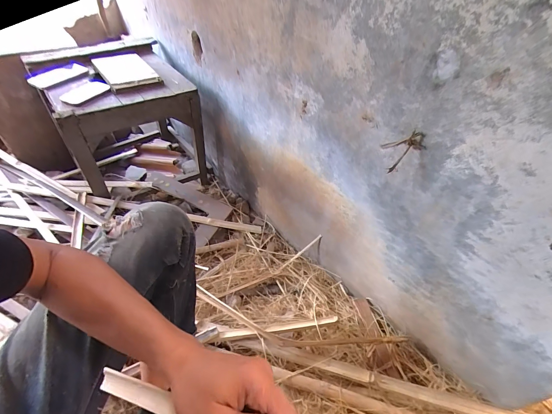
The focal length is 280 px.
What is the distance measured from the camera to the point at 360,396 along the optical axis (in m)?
0.67

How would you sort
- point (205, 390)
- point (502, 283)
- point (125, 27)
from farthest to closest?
point (125, 27), point (502, 283), point (205, 390)

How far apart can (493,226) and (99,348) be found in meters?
0.65

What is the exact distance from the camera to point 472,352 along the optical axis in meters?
0.63

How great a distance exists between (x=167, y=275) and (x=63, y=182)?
35.69 inches

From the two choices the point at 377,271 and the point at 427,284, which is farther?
the point at 377,271

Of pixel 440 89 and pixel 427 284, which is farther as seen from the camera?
pixel 427 284

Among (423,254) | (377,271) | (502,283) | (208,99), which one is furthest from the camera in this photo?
(208,99)

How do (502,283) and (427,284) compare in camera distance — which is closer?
(502,283)

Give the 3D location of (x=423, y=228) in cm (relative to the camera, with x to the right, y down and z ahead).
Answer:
(30.5, 4.4, 58.9)

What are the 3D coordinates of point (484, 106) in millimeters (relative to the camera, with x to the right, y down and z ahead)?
(306, -147, 418)

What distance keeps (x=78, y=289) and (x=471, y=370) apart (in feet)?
2.63

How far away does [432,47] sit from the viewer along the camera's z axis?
43.3 cm

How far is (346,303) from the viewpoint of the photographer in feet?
2.79

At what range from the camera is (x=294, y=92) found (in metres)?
0.71

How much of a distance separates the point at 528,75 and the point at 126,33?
1712 millimetres

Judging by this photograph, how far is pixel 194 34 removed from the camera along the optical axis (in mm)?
1002

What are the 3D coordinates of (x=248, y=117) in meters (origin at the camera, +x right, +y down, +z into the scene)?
(-0.091, -0.295, 0.937)

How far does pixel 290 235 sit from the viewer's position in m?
1.04

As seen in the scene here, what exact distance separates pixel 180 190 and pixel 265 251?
1.457 ft

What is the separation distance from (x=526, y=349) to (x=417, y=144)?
43.6 cm

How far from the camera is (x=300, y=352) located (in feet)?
2.40

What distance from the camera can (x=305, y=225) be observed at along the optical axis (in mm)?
944
